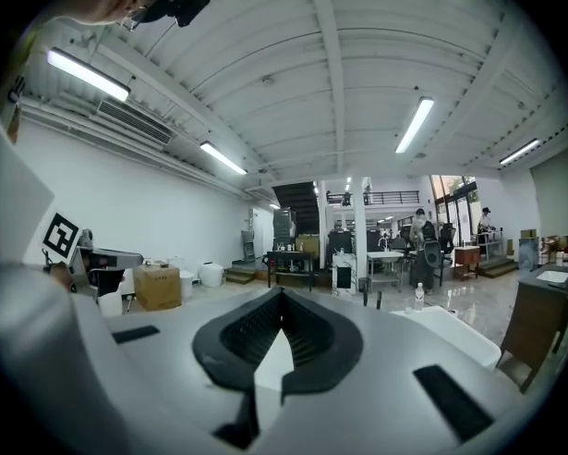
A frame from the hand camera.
Q1. The spot at pixel 402,276 vs the spot at pixel 369,129, which is nearer the lens?
A1. Going with the spot at pixel 369,129.

Q2. Find the depth of the spot at pixel 363,147. No need to be exact.
A2. 2.3 m from the camera.

Q3. How far does the spot at pixel 189,303 lie from the point of view of this shot? No need to be exact.
A3. Maybe 2.0 m.

Q4. farther from camera: the spot at pixel 329,170 than the spot at pixel 303,253? (Y/N)
A4. Y

Q5. camera to the spot at pixel 264,239 distance pls
No need to be exact.
A5. Looks like 6.2 m.

